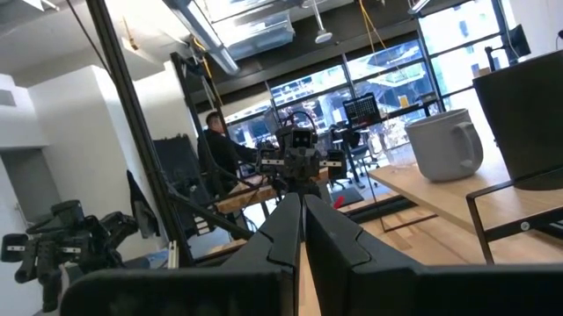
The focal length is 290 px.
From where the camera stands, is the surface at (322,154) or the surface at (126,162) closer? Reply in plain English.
The surface at (322,154), by the look of it.
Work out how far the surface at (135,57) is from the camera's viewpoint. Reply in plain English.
The surface at (135,57) sits about 10.9 ft away.
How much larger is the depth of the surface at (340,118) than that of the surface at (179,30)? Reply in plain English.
The surface at (340,118) is farther by 2.3 ft.
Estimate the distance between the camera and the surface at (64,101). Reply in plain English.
Somewhere near 11.2 ft.
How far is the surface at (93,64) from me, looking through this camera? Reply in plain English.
It's 11.1 ft away.
